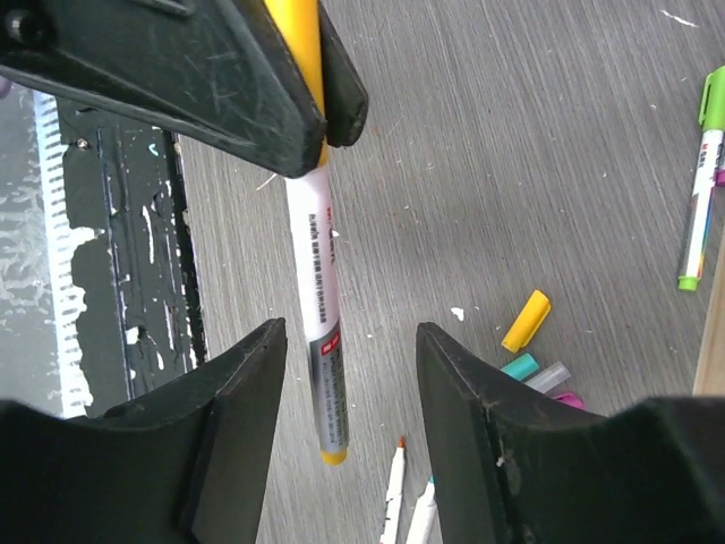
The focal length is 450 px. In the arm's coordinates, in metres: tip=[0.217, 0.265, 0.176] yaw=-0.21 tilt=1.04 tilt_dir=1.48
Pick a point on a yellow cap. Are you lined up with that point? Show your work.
Yellow cap: pixel (537, 308)
Spot straight below the gripper: (349, 330)
Error right in the picture ≈ 0.088 m
Error up in the picture ≈ 0.019 m
Picture right, in the arm's axes = (cos(yaw), sin(yaw)) = (cos(-0.21), sin(-0.21)) = (0.978, -0.208)
Picture up, in the arm's axes = (-sin(yaw), cos(yaw)) = (0.208, 0.978)
Move = error right * picture right + error up * picture up = 0.088 * (0.978, -0.208) + 0.019 * (0.208, 0.978) = (0.090, 0.000) m
New position = tip + move = (0.217, 0.265) + (0.090, 0.000) = (0.307, 0.265) m
Distance to move = sqrt(0.090^2 + 0.000^2) = 0.090 m
Lined up (within 0.02 m)? 0.090 >= 0.02, so no
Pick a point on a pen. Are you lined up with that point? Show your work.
Pen: pixel (296, 17)
Spot straight below the gripper: (349, 330)
Error right in the picture ≈ 0.004 m
Error up in the picture ≈ 0.058 m
Picture right, in the arm's axes = (cos(yaw), sin(yaw)) = (cos(-0.21), sin(-0.21)) = (0.978, -0.208)
Picture up, in the arm's axes = (-sin(yaw), cos(yaw)) = (0.208, 0.978)
Move = error right * picture right + error up * picture up = 0.004 * (0.978, -0.208) + 0.058 * (0.208, 0.978) = (0.016, 0.056) m
New position = tip + move = (0.217, 0.265) + (0.016, 0.056) = (0.233, 0.321) m
Distance to move = sqrt(0.016^2 + 0.056^2) = 0.058 m
Lined up (within 0.02 m)? 0.058 >= 0.02, so no
